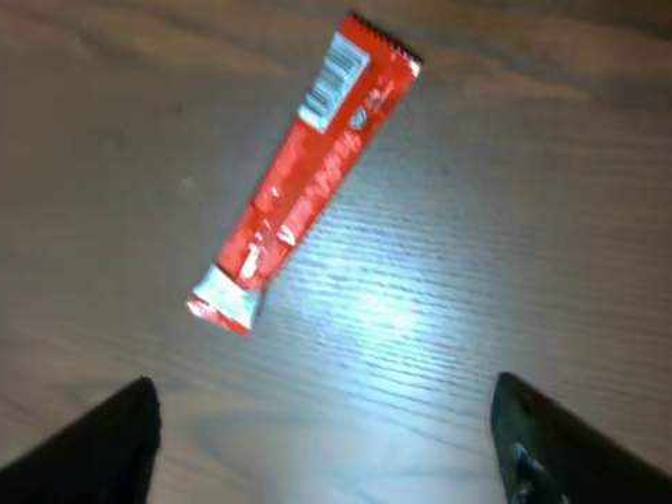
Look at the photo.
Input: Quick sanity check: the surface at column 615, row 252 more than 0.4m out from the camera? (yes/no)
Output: No
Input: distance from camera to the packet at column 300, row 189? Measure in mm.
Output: Roughly 190mm from the viewpoint.
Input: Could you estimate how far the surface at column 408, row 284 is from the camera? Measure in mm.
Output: Approximately 207mm.
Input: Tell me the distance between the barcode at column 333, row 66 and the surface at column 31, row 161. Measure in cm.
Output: Around 17.4cm, point to point.
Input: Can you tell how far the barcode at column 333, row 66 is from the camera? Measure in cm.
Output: Around 17.1cm.
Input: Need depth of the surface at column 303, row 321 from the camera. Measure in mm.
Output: Approximately 230mm.
